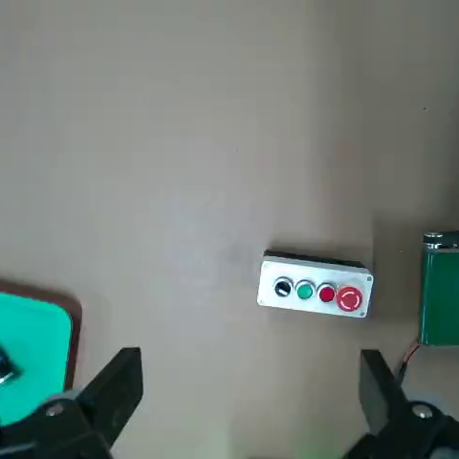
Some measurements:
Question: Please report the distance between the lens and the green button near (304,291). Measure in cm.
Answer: 55.5

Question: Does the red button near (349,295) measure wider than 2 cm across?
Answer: yes

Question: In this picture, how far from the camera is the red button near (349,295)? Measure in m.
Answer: 0.545

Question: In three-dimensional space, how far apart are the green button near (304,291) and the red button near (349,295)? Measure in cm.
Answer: 6.6

